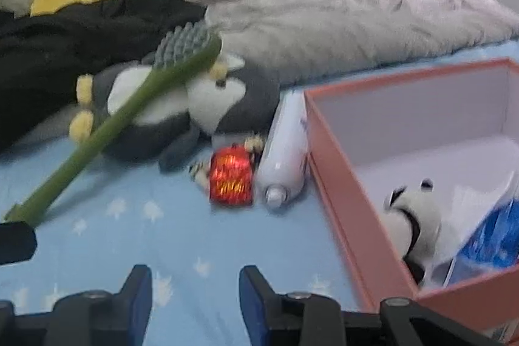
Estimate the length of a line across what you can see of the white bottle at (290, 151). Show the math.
Real span ~ 5.7 cm
Edge pixels: (265, 143), (307, 157)
Apparent span = sqrt((307 - 265)**2 + (157 - 143)**2) = 44 px
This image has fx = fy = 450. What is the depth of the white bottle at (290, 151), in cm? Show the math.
Distance = focal length * real span / apparent span = 450 * 5.7 / 44 = 58.3 cm
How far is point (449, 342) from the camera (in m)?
0.071
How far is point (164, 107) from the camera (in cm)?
67.4
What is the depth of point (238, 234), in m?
0.514
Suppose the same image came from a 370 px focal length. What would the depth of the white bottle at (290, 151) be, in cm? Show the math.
Distance = focal length * real span / apparent span = 370 * 5.7 / 44 = 47.9 cm
